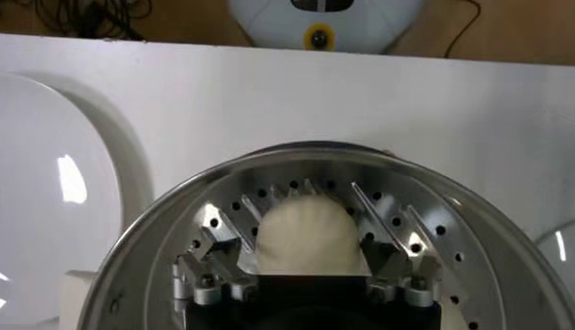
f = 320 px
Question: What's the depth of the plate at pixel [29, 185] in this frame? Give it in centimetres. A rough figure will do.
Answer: about 42 cm

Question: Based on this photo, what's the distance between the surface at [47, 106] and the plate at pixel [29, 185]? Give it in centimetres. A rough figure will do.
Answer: about 11 cm

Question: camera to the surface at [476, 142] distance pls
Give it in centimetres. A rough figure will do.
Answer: about 37 cm

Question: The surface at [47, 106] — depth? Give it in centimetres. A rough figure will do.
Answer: about 39 cm

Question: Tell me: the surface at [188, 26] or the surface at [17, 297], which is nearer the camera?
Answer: the surface at [17, 297]

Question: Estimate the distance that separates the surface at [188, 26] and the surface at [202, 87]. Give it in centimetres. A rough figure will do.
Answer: about 83 cm

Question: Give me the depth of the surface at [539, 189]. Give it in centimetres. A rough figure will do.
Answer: about 37 cm

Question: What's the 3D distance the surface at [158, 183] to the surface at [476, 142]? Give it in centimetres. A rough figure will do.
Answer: about 39 cm

